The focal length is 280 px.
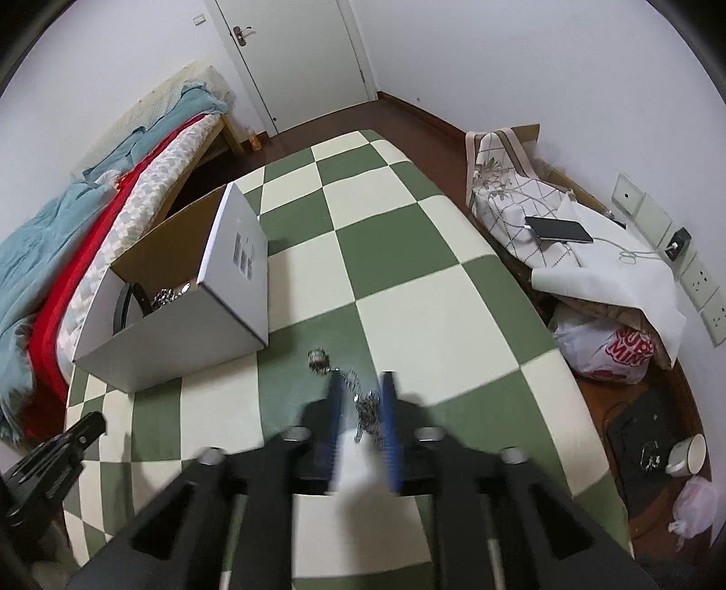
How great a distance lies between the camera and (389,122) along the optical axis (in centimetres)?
144.8

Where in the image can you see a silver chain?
(363, 404)

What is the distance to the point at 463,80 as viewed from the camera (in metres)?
0.785

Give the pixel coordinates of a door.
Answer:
(295, 59)

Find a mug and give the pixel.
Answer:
(688, 454)

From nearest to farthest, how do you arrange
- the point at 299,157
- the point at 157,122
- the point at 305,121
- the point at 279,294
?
the point at 279,294 → the point at 299,157 → the point at 157,122 → the point at 305,121

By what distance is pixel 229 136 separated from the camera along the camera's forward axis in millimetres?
1685

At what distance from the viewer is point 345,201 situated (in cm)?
25.5

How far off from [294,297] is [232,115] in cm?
226.3

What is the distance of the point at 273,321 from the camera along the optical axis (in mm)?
195

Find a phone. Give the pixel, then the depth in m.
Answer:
(561, 230), 0.458 m

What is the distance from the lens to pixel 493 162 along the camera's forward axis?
549 millimetres

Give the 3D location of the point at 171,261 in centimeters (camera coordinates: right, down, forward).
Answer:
(-19.1, -4.8, 23.3)

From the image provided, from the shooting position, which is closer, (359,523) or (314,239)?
(359,523)

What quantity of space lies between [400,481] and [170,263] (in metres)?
0.282

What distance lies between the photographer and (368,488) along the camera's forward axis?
0.120m

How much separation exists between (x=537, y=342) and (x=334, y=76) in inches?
92.18

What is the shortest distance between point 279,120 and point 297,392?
7.629 feet

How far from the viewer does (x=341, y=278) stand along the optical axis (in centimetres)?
20.0

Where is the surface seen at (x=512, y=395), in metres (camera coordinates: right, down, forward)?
(0.080, 0.045, 0.127)

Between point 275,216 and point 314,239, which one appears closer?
point 314,239
